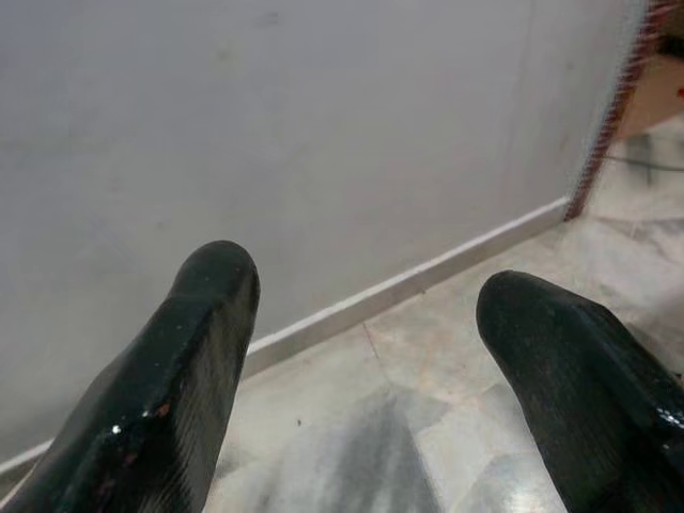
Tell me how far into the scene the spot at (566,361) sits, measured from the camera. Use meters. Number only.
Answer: 0.072
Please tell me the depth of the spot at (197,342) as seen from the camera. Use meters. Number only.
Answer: 0.065
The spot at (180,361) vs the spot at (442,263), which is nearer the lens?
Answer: spot at (180,361)
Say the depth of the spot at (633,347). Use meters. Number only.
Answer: 0.066
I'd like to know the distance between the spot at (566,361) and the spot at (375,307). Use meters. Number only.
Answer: 0.987
